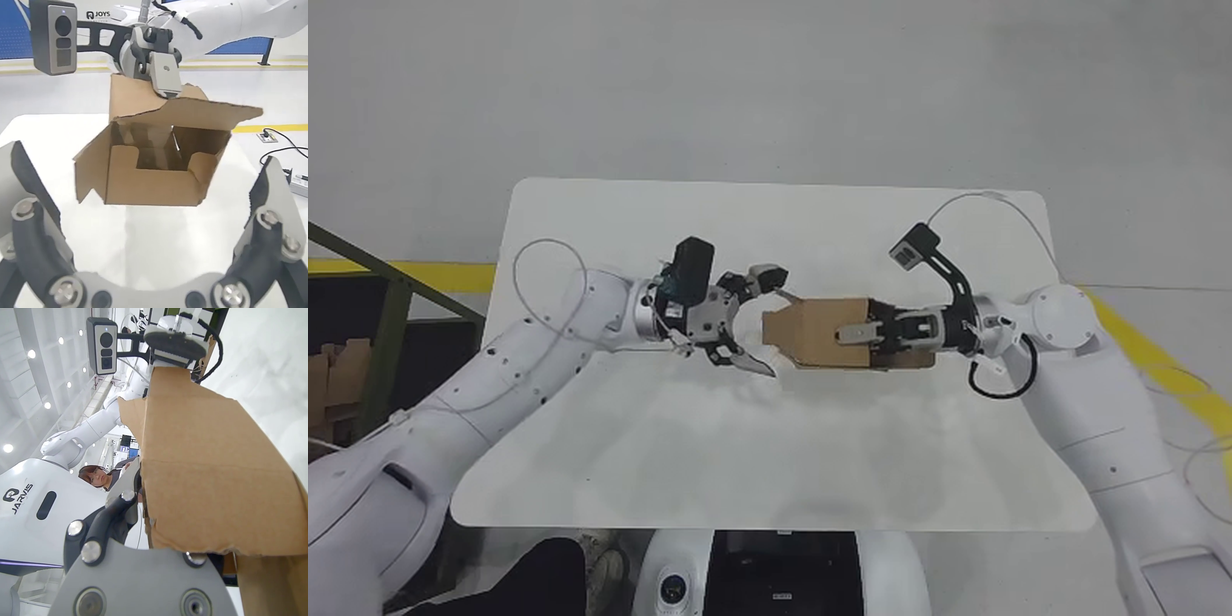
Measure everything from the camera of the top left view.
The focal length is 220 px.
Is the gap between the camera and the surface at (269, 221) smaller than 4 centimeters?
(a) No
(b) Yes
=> (a) No
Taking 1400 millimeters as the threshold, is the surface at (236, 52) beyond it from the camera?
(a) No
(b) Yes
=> (b) Yes
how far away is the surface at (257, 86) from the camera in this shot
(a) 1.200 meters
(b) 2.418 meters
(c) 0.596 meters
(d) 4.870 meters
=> (b) 2.418 meters
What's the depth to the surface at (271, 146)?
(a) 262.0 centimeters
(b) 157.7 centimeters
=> (b) 157.7 centimeters
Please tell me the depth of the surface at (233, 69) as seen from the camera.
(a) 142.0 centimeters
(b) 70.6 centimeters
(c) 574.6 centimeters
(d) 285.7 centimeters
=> (d) 285.7 centimeters
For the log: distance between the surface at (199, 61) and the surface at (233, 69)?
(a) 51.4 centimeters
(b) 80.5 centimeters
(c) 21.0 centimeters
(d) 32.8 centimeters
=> (a) 51.4 centimeters
